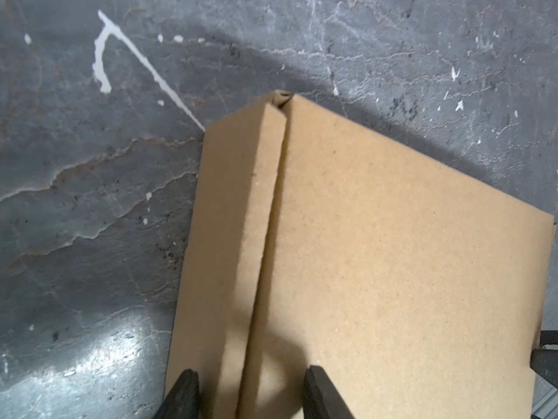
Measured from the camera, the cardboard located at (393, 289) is 4.6 inches away.
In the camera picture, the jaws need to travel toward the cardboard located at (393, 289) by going up.
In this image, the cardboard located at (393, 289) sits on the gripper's right.
